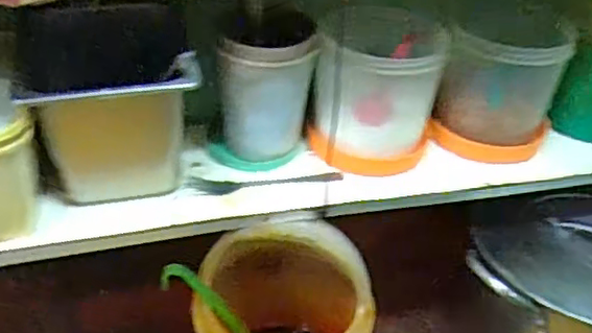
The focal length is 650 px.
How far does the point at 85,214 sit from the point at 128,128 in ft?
0.33

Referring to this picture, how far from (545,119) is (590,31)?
10.6 cm

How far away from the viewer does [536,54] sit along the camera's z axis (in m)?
0.69

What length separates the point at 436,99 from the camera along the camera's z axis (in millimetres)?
715

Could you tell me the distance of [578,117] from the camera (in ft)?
2.50

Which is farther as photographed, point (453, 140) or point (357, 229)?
point (357, 229)

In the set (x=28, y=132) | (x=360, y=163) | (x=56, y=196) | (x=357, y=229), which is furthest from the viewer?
(x=357, y=229)

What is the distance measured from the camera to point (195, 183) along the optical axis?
658 mm

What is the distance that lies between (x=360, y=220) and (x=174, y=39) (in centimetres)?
33.6

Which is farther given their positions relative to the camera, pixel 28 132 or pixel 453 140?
pixel 453 140

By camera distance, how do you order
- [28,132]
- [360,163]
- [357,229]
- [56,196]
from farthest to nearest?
[357,229] > [360,163] > [56,196] > [28,132]

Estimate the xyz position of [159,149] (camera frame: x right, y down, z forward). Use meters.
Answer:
(-0.134, -0.016, 0.635)

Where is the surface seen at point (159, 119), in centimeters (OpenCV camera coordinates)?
(-13.1, -4.5, 61.8)

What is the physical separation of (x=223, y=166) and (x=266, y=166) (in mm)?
50

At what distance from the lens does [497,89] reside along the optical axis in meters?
0.71

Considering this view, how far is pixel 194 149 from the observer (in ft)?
2.32

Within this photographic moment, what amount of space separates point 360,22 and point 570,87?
10.21 inches

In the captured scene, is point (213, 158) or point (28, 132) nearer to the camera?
point (28, 132)

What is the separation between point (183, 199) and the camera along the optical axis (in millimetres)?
661

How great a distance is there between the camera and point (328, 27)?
691 mm

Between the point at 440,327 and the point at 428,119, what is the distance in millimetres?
316

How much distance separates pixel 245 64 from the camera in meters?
0.63

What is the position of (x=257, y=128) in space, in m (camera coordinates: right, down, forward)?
(-0.040, -0.039, 0.667)
